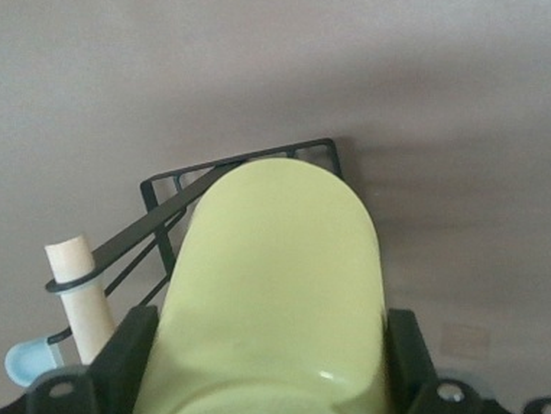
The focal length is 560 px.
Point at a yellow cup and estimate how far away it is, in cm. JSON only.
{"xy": [266, 381], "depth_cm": 11.4}
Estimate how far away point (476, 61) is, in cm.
31.7
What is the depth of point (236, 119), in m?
0.353
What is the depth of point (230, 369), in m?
0.115
